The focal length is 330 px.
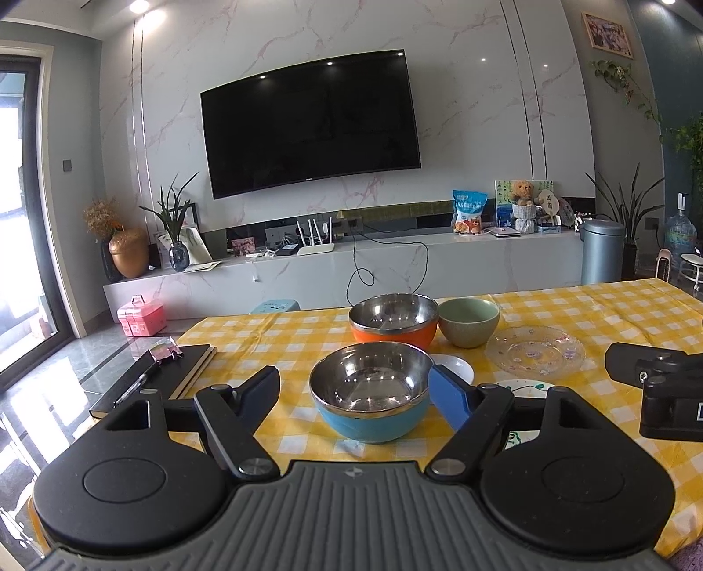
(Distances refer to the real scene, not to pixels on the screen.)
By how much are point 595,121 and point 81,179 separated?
11.860ft

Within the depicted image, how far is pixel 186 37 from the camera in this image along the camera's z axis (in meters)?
1.484

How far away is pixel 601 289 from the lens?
56.8 centimetres

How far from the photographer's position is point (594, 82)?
53.07 inches

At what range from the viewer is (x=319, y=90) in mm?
1508

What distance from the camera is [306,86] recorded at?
1505 millimetres

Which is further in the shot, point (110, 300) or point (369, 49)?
point (110, 300)

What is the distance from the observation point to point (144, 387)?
0.399 meters

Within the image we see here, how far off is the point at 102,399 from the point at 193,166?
72.16 inches

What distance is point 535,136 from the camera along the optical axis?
5.060 ft

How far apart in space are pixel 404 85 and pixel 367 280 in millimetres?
1066

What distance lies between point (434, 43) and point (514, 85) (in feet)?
1.711

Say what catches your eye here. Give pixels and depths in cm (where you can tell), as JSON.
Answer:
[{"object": "green bowl", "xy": [469, 322]}, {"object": "orange bowl", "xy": [394, 319], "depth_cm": 48.3}, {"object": "blue bowl", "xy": [371, 395], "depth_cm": 33.5}, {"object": "black notebook", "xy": [176, 374], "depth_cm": 43.8}]

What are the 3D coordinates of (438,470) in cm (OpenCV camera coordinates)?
(1.7, 3.6, 5.8)

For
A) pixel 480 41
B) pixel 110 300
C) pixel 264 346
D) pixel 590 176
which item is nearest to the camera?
pixel 264 346

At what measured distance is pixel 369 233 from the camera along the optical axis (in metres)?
1.852

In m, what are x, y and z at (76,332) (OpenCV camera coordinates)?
(-2.041, 0.289, 1.770)
